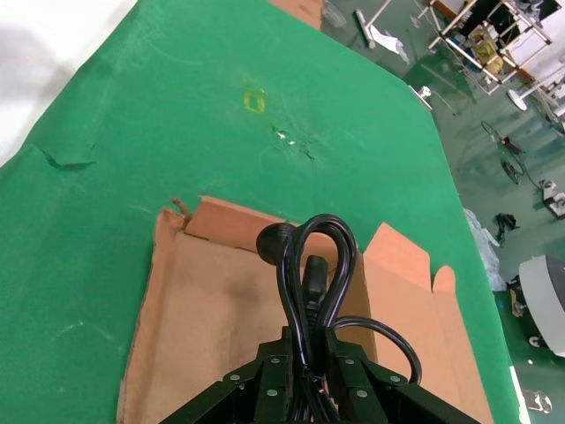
Assess if point x=486, y=242 is at a larger distance from the camera than point x=397, y=50.
Answer:
no
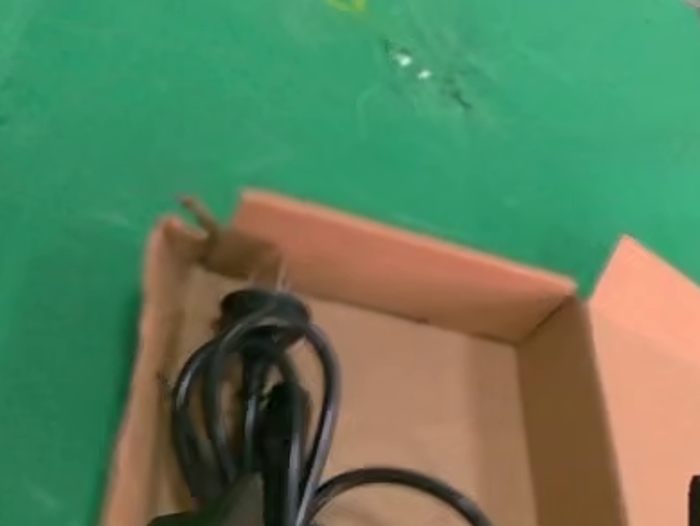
Assess if point x=303, y=310 is at a larger distance from the camera than point x=531, y=314.
Answer:
no
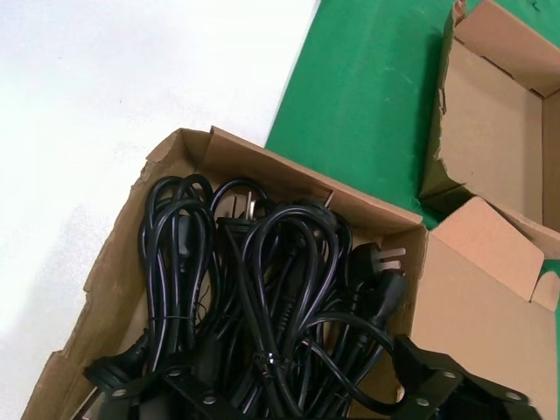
Assess if point x=164, y=38 is at a larger distance from the camera than point x=427, y=311.
Answer:
yes
